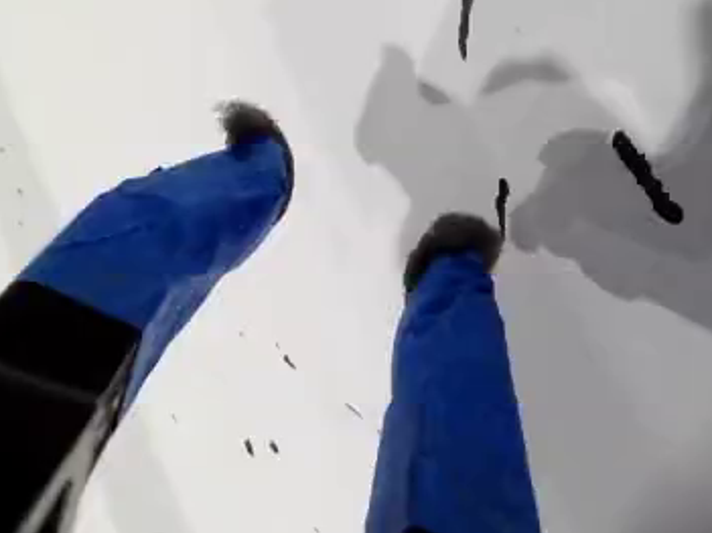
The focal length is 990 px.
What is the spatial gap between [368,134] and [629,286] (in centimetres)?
6.3

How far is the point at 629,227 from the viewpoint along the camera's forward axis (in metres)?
0.16

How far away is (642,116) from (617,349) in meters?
0.04

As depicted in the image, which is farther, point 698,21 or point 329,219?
point 329,219

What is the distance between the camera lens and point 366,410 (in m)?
0.22

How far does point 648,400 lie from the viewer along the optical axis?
0.540ft

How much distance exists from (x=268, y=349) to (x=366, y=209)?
0.166 feet

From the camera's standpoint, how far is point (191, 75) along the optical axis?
23.4 cm

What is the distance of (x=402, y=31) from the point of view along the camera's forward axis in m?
0.19

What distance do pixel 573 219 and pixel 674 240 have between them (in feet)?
0.06

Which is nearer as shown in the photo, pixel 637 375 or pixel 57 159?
pixel 637 375

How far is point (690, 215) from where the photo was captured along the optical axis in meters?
0.15

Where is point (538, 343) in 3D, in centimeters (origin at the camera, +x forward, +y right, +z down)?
(17.9, 3.3, 1.4)

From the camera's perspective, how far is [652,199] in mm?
157

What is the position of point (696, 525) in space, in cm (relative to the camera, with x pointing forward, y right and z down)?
(16.3, 5.7, 4.4)

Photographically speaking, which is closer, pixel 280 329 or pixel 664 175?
pixel 664 175

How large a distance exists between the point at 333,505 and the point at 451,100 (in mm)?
102

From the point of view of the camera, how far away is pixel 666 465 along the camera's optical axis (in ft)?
0.54

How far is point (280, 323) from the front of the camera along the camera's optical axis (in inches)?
9.10

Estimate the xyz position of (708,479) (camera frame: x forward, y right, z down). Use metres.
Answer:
(0.159, 0.058, 0.035)

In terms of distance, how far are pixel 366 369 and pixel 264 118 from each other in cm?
5.9
